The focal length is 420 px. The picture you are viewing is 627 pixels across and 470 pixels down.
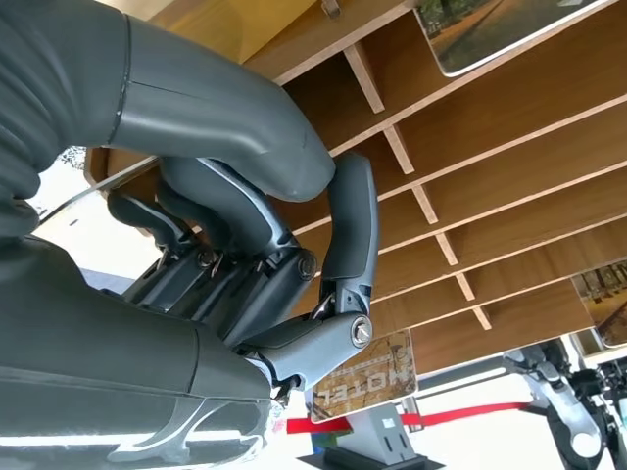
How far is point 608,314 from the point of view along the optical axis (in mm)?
164

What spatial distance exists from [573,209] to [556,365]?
75.89 inches

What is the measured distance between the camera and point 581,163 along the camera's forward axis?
14.7 cm

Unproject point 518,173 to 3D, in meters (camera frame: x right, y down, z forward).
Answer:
(0.078, -0.023, 0.156)

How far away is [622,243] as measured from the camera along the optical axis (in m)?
0.173

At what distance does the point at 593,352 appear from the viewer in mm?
2173

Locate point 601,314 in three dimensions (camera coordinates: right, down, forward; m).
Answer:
(0.117, 0.033, 0.166)

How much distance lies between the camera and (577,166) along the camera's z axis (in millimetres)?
147

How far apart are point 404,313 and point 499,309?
50 mm

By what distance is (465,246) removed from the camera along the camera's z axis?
182mm

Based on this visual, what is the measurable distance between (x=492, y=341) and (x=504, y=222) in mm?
70

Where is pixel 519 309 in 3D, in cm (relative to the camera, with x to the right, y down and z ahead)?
(10.4, 3.8, 20.8)

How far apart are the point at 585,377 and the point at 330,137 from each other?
207.2 centimetres

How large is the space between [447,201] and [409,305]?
6.5 cm

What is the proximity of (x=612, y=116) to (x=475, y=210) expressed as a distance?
0.057 metres

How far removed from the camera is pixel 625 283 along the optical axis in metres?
0.168

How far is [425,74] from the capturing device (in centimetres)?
13.5

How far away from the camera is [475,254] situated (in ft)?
0.588
